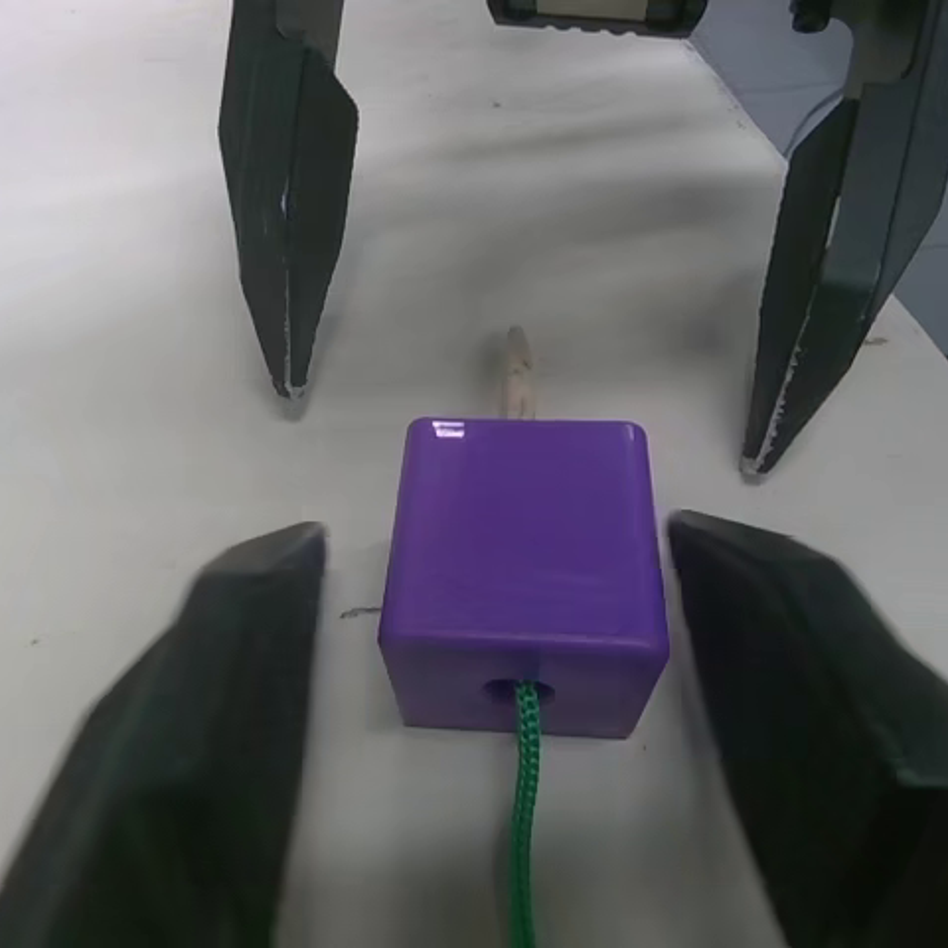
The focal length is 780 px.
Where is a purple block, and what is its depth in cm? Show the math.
Location: (528, 571)
Edges: (385, 575), (661, 580)
Apparent size = √((661 − 385)² + (580 − 575)²) = 276 px
Actual size ≈ 2.9 cm
Depth = focal length × actual size / apparent size = 780 × 2.9 / 276 = 8.2 cm
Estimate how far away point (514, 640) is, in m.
0.076
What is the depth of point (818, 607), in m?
0.071
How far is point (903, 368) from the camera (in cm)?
13.0
